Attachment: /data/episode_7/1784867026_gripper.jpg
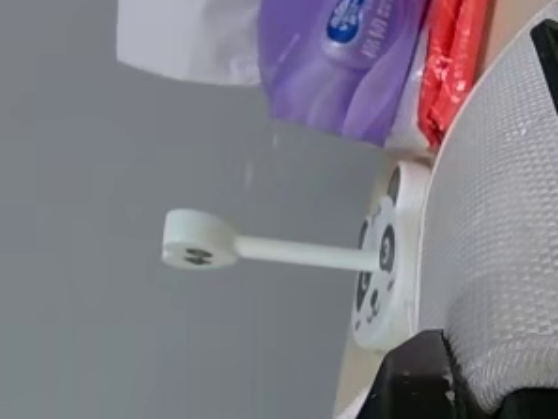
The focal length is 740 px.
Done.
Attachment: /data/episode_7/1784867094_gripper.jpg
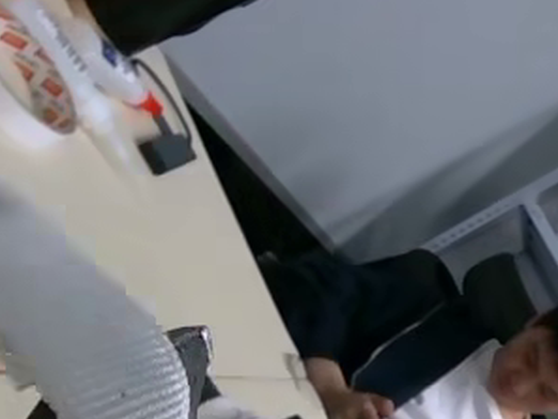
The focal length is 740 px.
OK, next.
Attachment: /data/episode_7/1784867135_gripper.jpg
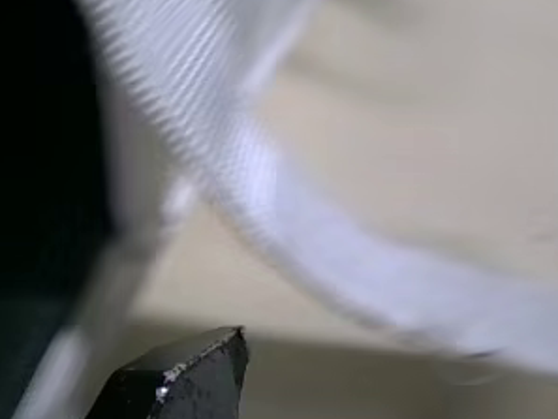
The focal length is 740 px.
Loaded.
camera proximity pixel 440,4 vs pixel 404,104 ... pixel 404,104
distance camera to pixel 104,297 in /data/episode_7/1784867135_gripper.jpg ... 11.3 centimeters
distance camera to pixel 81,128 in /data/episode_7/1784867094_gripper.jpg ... 50.3 centimeters
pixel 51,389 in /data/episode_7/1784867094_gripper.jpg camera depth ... 6.8 centimeters
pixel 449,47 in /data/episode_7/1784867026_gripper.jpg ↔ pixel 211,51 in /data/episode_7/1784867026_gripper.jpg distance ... 14.0 centimeters
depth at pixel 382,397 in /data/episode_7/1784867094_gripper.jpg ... 104.7 centimeters
